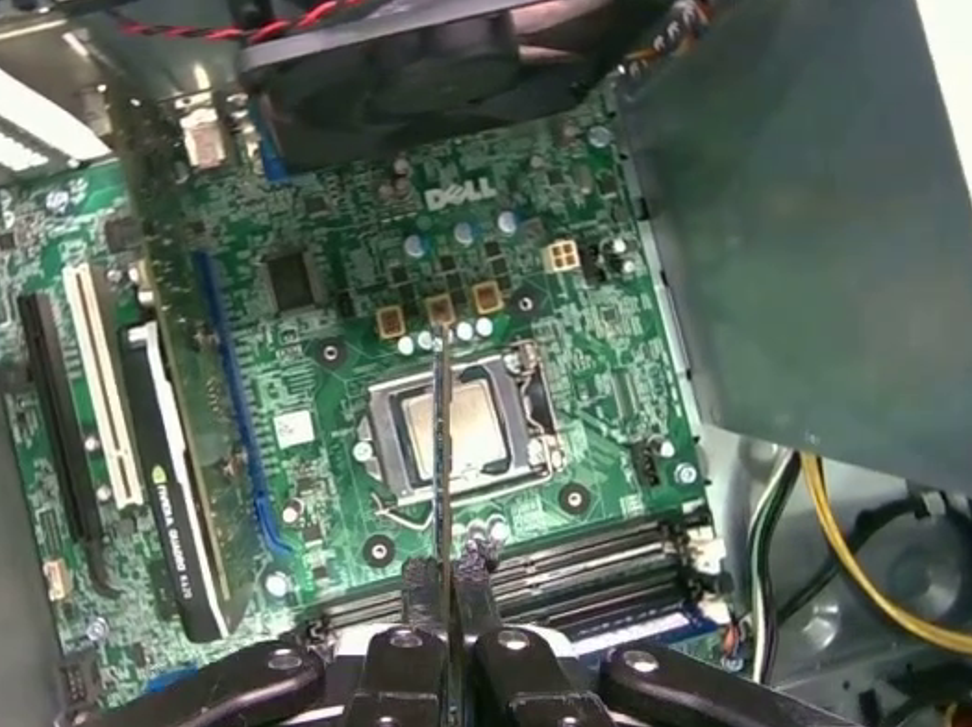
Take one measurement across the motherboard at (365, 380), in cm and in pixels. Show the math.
Physical size: about 24.6 cm
Edge pixels: (8, 412), (670, 354)
Apparent size = sqrt((670 - 8)^2 + (412 - 354)^2) = 665 px
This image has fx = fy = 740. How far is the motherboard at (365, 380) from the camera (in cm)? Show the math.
Distance from the camera = focal length * physical size / apparent size = 740 * 24.6 / 665 = 27.4 cm
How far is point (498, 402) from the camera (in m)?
0.269
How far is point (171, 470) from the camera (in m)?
0.199
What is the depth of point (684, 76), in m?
0.235
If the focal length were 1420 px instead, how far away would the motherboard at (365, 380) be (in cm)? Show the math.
Distance from the camera = focal length * physical size / apparent size = 1420 * 24.6 / 665 = 52.5 cm
